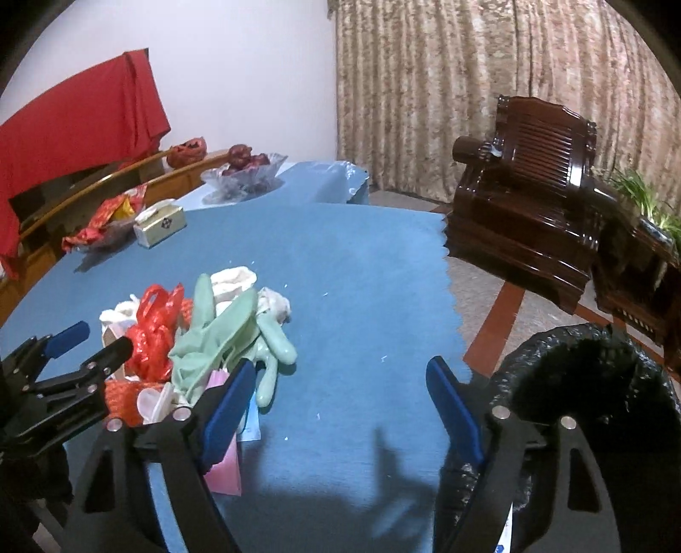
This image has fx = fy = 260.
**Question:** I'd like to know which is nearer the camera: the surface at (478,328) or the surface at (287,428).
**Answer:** In this photo, of the surface at (478,328) and the surface at (287,428), the one closer to the camera is the surface at (287,428).

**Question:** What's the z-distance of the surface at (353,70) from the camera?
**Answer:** Measured from the camera, the surface at (353,70) is 179.6cm away.

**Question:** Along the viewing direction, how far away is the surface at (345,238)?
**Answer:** The distance between the camera and the surface at (345,238) comes out to 41.7cm.

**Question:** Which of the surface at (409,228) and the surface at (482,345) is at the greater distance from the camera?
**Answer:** Ranking the surface at (409,228) and the surface at (482,345) by depth, the farther comes out as the surface at (482,345).

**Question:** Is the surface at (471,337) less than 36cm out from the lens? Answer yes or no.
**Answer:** no

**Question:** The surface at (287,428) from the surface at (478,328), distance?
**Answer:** A string stretched from the surface at (287,428) to the surface at (478,328) would measure 91.0cm.

